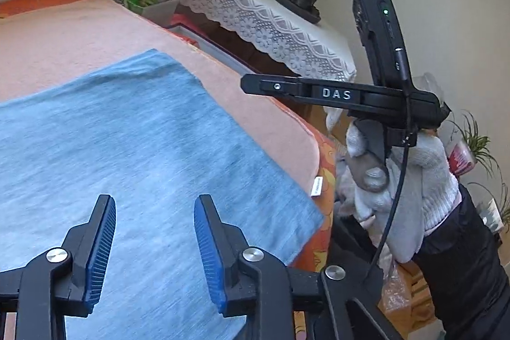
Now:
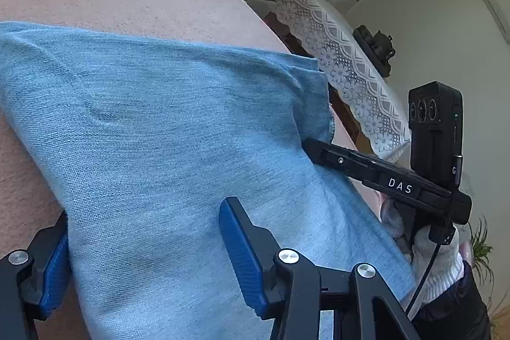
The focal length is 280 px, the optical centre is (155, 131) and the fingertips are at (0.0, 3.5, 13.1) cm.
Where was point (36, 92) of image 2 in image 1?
out of view
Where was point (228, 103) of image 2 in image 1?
[76, 121]
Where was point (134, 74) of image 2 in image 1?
[0, 125]
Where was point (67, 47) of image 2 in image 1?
out of view
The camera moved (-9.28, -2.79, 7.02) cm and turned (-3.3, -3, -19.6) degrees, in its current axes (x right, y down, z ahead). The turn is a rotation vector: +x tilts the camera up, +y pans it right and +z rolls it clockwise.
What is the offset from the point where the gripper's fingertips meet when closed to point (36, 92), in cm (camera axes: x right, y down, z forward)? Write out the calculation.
Same point in image 1: out of view, so can't triangulate
Depth ≈ 11.3 cm
Right of the camera ≈ -5.1 cm
Down from the camera ≈ -1.7 cm
Offset = (right, down, depth) - fingertips = (-5.1, -1.7, 11.3) - (0.0, 3.5, 13.1) = (-5.1, -5.2, -1.8) cm
Between the fingers? no
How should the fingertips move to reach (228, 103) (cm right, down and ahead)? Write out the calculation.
Same point in image 1: (76, 121)
Lens distortion: small
With the camera's turn undone = (76, 121) rotated by (3.3, 3, 19.6) degrees = (101, 82)
Shift in x = 101 - 228 = -127 px
Pixels from centre = 101 - 155 = -54 px
Depth = (focal length · move right - pixels from centre · move ahead) / shift = (280 · (-9.28) - (-54) · 7.02) / (-127) = (-2598.4 - (-379.08)) / (-127) = -2219.32 / (-127) = 17.5 cm
Right of the camera = (x - centre x) · depth / focal length = (228 - 155) · 17.5 / 280 = 4.6 cm
Down from the camera = (y - centre y) · depth / focal length = (103 - 131) · 17.5 / 280 = -1.8 cm
Offset = (right, down, depth) - fingertips = (4.6, -1.8, 17.5) - (0.0, 3.5, 13.1) = (4.6, -5.3, 4.4) cm
Between the fingers? no
